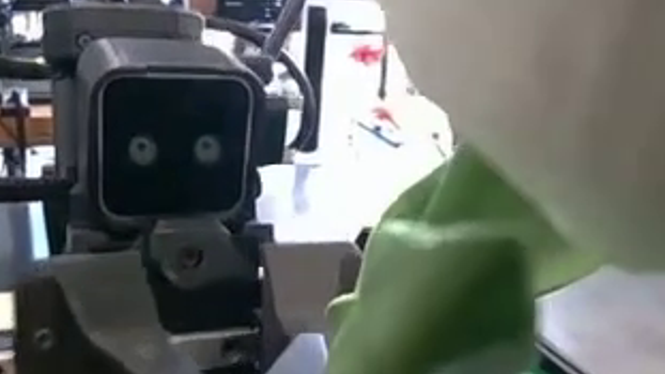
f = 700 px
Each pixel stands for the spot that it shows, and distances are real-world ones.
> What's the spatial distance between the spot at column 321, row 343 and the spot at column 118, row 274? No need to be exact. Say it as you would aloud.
Eight centimetres
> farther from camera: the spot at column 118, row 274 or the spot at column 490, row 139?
The spot at column 118, row 274
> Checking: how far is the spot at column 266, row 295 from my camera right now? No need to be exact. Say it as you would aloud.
Seventeen centimetres
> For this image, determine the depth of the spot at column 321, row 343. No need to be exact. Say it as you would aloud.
Ten centimetres
